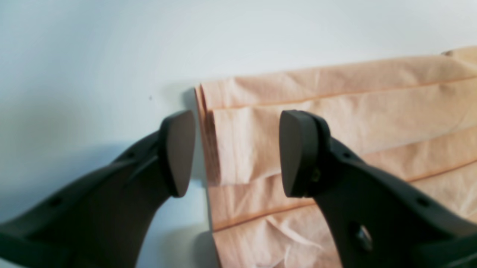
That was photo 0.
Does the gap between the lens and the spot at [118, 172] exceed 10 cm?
no
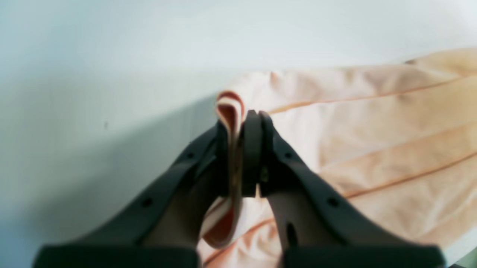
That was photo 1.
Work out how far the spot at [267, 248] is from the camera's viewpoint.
15.6 cm
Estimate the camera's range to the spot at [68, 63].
15.9 cm
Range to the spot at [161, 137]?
16.3 cm
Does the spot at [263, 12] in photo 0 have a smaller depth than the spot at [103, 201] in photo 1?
no
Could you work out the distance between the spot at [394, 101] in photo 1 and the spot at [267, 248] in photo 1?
17.5 cm
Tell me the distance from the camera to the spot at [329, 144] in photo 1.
17.2 cm
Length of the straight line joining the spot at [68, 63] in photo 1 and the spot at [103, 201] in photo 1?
11.3 cm
